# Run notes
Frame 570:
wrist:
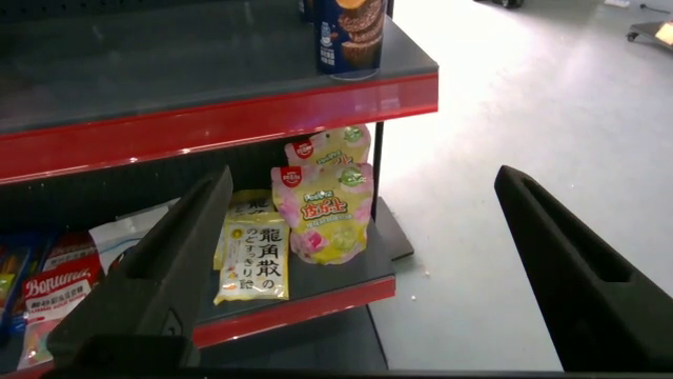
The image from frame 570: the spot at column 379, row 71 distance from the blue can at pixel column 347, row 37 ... 0.051 meters
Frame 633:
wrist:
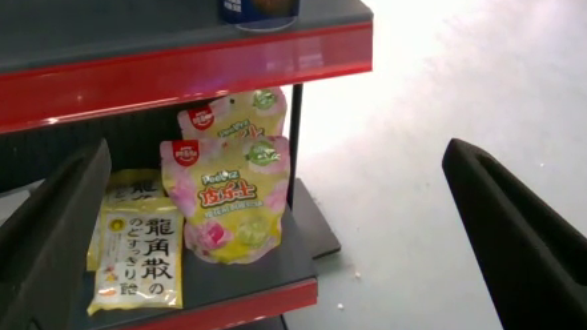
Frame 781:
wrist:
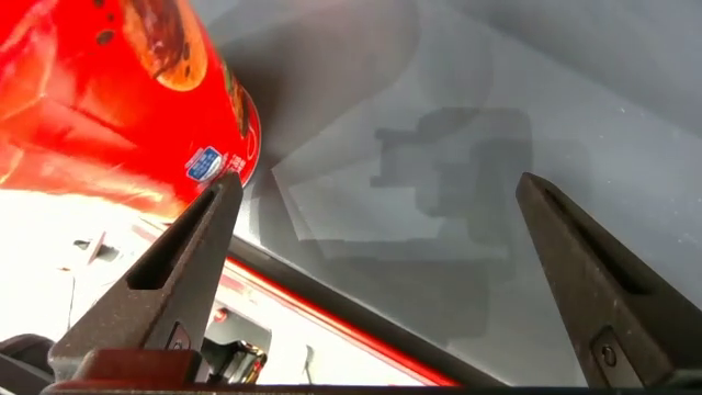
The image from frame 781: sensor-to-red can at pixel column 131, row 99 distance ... 0.084 meters
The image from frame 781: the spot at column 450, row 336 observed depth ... 0.146 meters
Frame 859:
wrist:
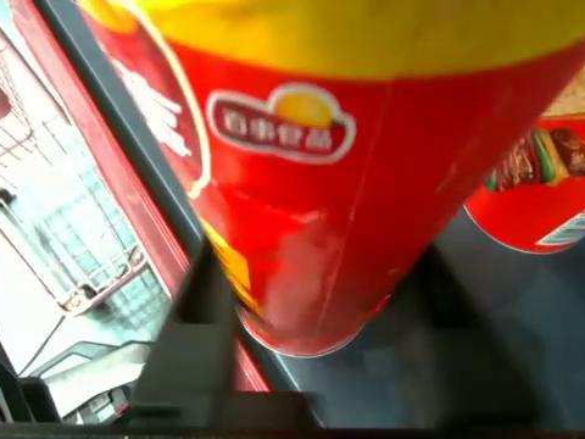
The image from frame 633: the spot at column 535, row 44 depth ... 2.167 meters
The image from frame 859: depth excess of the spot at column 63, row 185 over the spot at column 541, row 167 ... 1.002 meters
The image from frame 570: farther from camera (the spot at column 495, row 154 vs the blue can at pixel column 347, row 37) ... the spot at column 495, row 154
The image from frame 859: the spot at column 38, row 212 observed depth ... 1.138 meters
